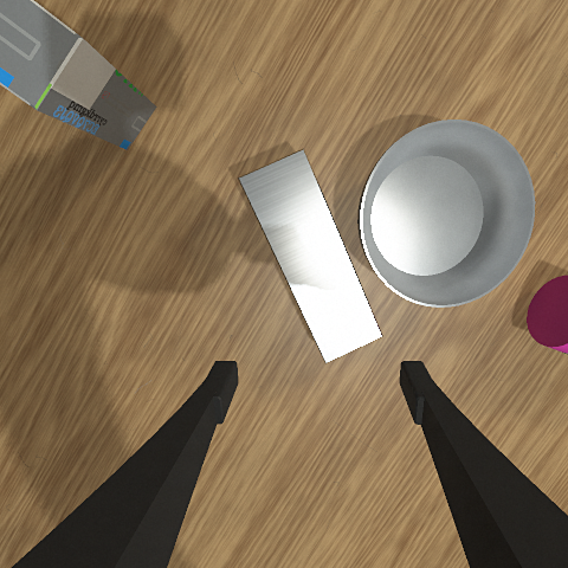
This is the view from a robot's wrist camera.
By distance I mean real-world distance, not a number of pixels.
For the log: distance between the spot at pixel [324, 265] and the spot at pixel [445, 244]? 3.6 inches
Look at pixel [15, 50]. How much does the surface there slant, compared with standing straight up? 90 deg
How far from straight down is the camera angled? 11 deg
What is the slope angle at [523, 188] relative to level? 83 deg
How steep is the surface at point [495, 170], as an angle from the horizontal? 61 deg
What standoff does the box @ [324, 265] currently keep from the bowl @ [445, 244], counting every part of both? 0.3 inches
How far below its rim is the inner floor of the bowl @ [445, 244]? 1.2 inches
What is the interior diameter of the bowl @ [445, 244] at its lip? 4.2 inches
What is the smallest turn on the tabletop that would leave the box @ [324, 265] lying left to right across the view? 65 deg
